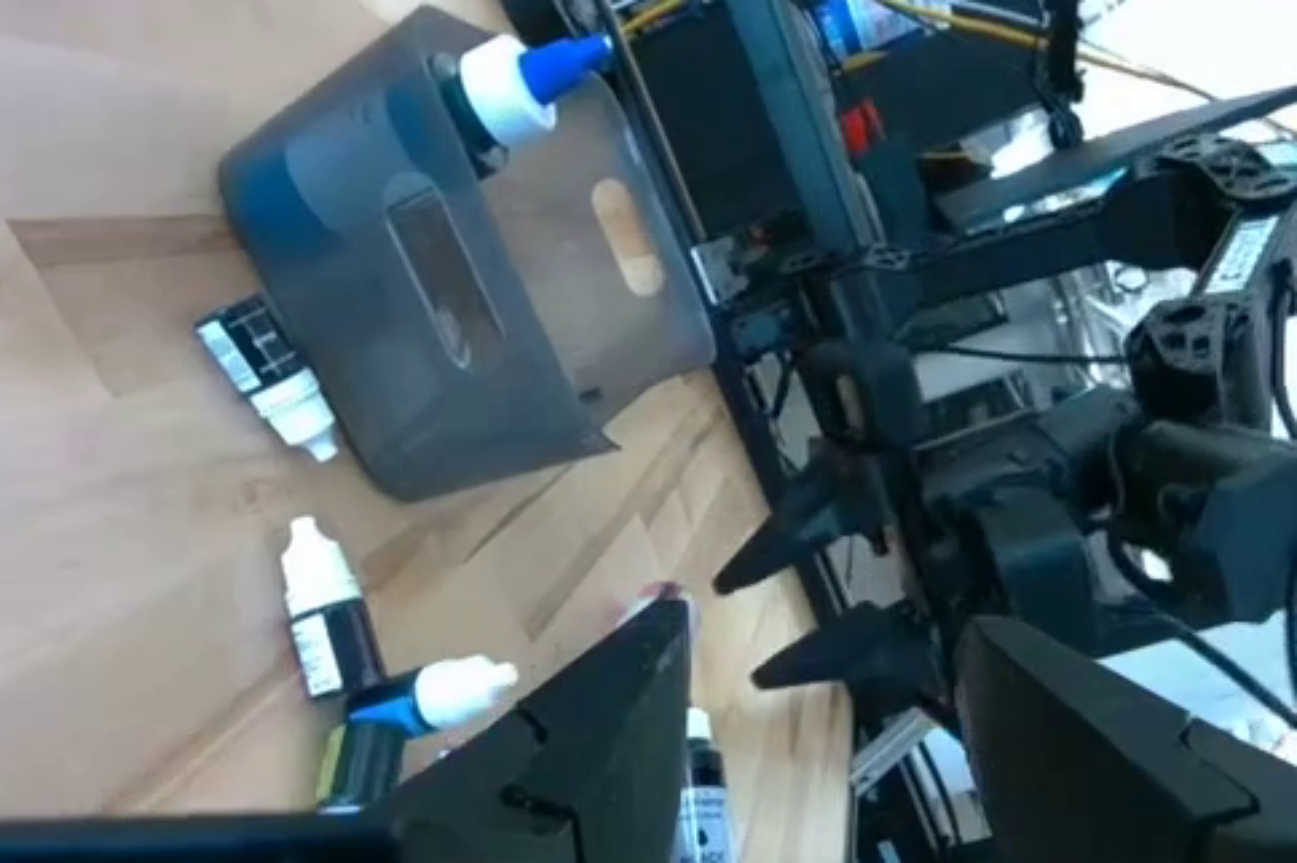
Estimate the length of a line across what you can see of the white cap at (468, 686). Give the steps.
Real span: about 2.2 cm
Edges: (416, 704), (515, 671)
Span in pixels = sqrt((515 - 416)^2 + (704 - 671)^2) = 104 px
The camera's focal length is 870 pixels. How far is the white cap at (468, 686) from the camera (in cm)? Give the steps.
Depth = focal length * real span / span in pixels = 870 * 2.2 / 104 = 18.4 cm
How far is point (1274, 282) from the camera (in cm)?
40.0
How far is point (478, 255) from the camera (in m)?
0.21
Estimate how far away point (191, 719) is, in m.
0.16
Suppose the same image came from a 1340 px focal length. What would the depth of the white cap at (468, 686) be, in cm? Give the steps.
Depth = focal length * real span / span in pixels = 1340 * 2.2 / 104 = 28.3 cm
